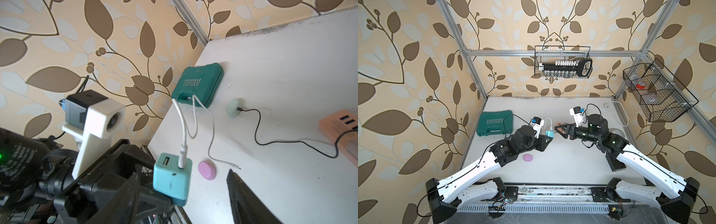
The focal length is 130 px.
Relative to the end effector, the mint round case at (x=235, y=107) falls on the right.
